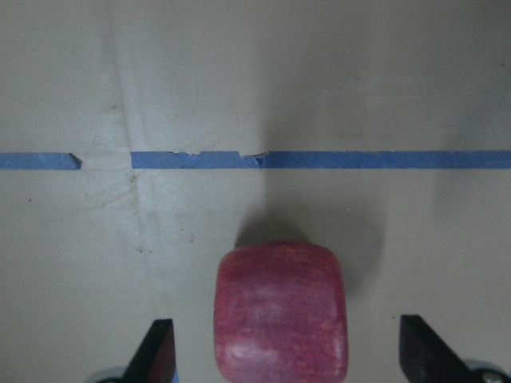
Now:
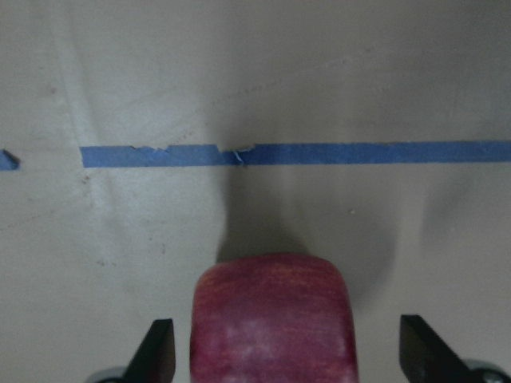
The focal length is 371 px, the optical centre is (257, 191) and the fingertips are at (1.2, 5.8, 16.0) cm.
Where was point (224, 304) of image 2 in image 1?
[242, 273]
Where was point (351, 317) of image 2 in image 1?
[343, 288]
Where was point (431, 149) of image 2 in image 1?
[411, 157]
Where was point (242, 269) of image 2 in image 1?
[256, 249]
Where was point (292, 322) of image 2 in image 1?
[294, 287]
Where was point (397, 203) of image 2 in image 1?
[384, 203]
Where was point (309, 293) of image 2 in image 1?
[309, 266]
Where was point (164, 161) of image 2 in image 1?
[196, 164]
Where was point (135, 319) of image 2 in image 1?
[164, 302]
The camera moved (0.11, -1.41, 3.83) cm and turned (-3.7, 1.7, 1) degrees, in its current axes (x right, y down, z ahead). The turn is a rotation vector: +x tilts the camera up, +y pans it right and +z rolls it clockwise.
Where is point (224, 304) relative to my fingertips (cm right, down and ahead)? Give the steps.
Match in image 1: (242, 273)
Lens distortion: small
With the camera's turn undone = (242, 273) rotated by (3.7, -1.7, -1) degrees = (232, 249)
Parallax in y = 249 − 304 = -55 px
Pixels from centre = 249 − 191 = 58 px
Depth = (focal length × move down − pixels from centre × move ahead) ÷ parallax = (371 × (-1.41) − 58 × 3.83) ÷ (-55) = (-523.11 − 222.14) ÷ (-55) = -745.25 ÷ (-55) = 13.6 cm
Right of the camera = (x − centre x) × depth ÷ focal length = (224 − 257) × 13.6 ÷ 371 = -1.2 cm
Down from the camera = (y − centre y) × depth ÷ focal length = (304 − 191) × 13.6 ÷ 371 = 4.1 cm
From the fingertips = (right, down, depth) − fingertips = (-1.2, 4.1, 13.6) − (1.2, 5.8, 16.0) = (-2.4, -1.7, -2.4) cm
Would the fingertips close on that exact spot? no
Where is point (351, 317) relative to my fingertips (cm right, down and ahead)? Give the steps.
Match in image 1: (343, 288)
Lens distortion: small
With the camera's turn undone = (343, 288) rotated by (3.7, -1.7, -1) degrees = (332, 261)
Parallax in y = 261 − 317 = -56 px
Pixels from centre = 261 − 191 = 70 px
Depth = (focal length × move down − pixels from centre × move ahead) ÷ parallax = (371 × (-1.41) − 70 × 3.83) ÷ (-56) = (-523.11 − 268.1) ÷ (-56) = -791.21 ÷ (-56) = 14.1 cm
Right of the camera = (x − centre x) × depth ÷ focal length = (351 − 257) × 14.1 ÷ 371 = 3.6 cm
Down from the camera = (y − centre y) × depth ÷ focal length = (317 − 191) × 14.1 ÷ 371 = 4.8 cm
From the fingertips = (right, down, depth) − fingertips = (3.6, 4.8, 14.1) − (1.2, 5.8, 16.0) = (2.4, -1.0, -1.9) cm
Would the fingertips close on that exact spot? maybe
